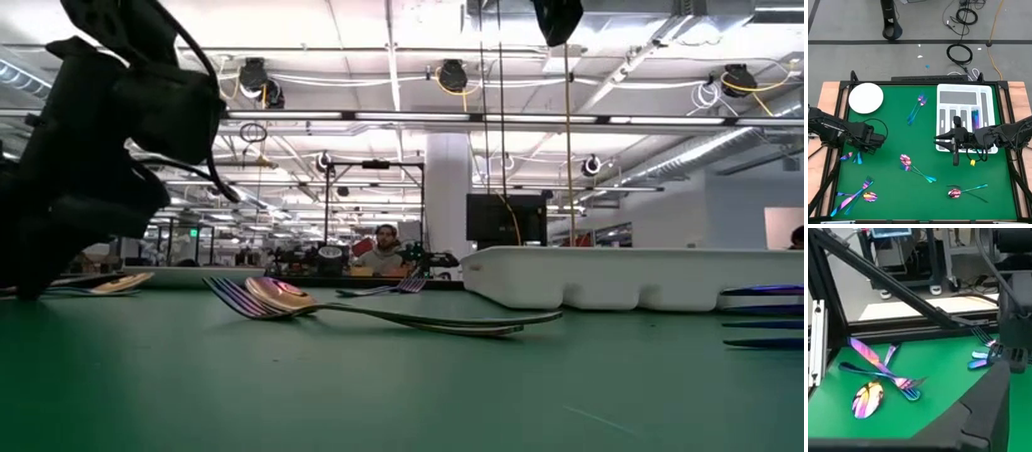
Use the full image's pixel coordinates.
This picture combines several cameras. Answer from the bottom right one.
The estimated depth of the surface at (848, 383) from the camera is 56.9 cm.
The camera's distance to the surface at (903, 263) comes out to 282.1 cm.
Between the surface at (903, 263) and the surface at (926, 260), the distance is 24.5 cm.
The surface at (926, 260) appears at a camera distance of 295.5 cm.
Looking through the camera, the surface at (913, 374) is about 55.6 cm away.
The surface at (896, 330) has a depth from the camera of 66.3 cm.
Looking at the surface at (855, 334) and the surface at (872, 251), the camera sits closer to the surface at (855, 334).
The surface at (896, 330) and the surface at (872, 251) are 217.9 cm apart.
